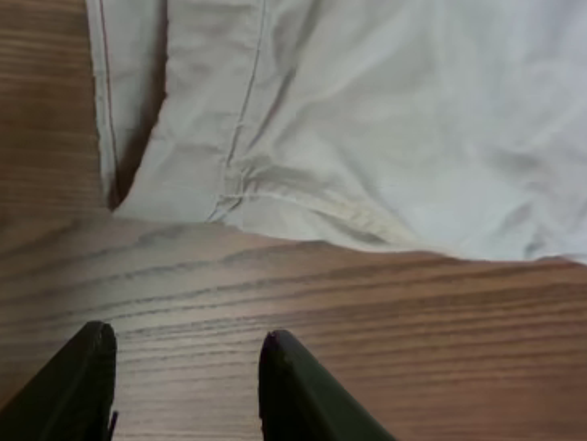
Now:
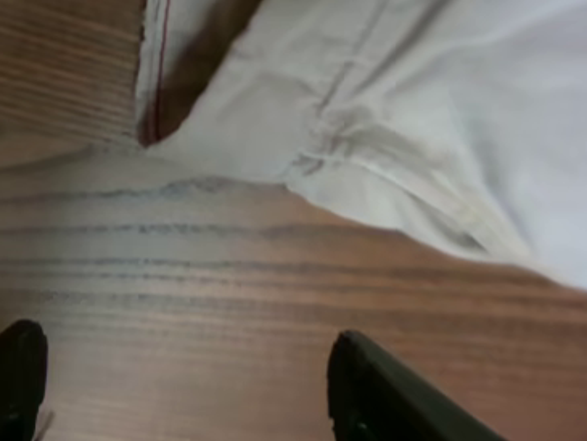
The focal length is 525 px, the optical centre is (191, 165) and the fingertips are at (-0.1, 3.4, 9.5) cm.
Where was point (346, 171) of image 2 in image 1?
[262, 202]
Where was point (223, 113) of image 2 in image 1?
[157, 177]
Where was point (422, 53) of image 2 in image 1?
[289, 111]
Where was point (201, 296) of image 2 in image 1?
[186, 322]
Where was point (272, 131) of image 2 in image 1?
[196, 183]
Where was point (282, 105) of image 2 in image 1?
[197, 164]
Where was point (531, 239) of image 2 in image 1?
[411, 225]
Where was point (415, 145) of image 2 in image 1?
[306, 174]
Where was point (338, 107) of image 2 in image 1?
[241, 158]
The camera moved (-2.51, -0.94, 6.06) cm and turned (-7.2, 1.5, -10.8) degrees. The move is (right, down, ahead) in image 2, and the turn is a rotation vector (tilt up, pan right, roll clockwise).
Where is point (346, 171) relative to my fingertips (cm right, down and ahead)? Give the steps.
In image 1: (262, 202)
Lens distortion: small
Corrected for the turn = (262, 202) rotated by (7.2, -1.5, 10.8) degrees = (246, 148)
Disparity in x = 246 − 346 = -100 px
Pixels from centre = 246 − 191 = 55 px
Depth = (focal length × move right − pixels from centre × move ahead) ÷ disparity = (525 × (-2.51) − 55 × 6.06) ÷ (-100) = (-1317.75 − 333.3) ÷ (-100) = -1651.05 ÷ (-100) = 16.5 cm
Right of the camera = (x − centre x) × depth ÷ focal length = (346 − 191) × 16.5 ÷ 525 = 4.9 cm
Down from the camera = (y − centre y) × depth ÷ focal length = (171 − 165) × 16.5 ÷ 525 = 0.2 cm
Offset = (right, down, depth) − fingertips = (4.9, 0.2, 16.5) − (-0.1, 3.4, 9.5) = (5.0, -3.2, 7.0) cm
Between the fingers? no
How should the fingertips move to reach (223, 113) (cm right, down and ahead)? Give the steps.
In image 1: (157, 177)
Lens distortion: small
Corrected for the turn = (157, 177) rotated by (7.2, -1.5, 10.8) degrees = (148, 103)
Disparity in x = 148 − 223 = -75 px
Pixels from centre = 148 − 191 = -43 px
Depth = (focal length × move right − pixels from centre × move ahead) ÷ disparity = (525 × (-2.51) − (-43) × 6.06) ÷ (-75) = (-1317.75 − (-260.58)) ÷ (-75) = -1057.17 ÷ (-75) = 14.1 cm
Right of the camera = (x − centre x) × depth ÷ focal length = (223 − 191) × 14.1 ÷ 525 = 0.9 cm
Down from the camera = (y − centre y) × depth ÷ focal length = (113 − 165) × 14.1 ÷ 525 = -1.4 cm
Offset = (right, down, depth) − fingertips = (0.9, -1.4, 14.1) − (-0.1, 3.4, 9.5) = (1.0, -4.8, 4.6) cm
Between the fingers? no
